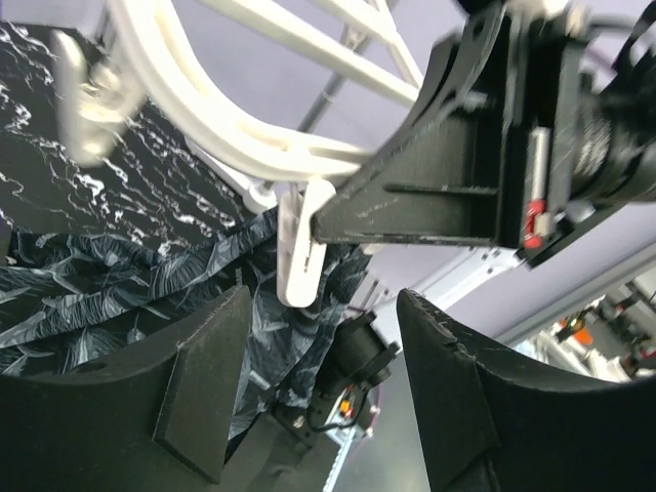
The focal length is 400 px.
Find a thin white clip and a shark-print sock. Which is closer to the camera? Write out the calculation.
Thin white clip: at (301, 246), depth: about 17.1 cm
Shark-print sock: at (103, 298), depth: about 42.8 cm
Compare the depths: 17.1 < 42.8
Closer to the camera: thin white clip
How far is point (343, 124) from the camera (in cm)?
75.4
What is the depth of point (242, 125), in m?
0.147
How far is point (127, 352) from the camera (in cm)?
8.7
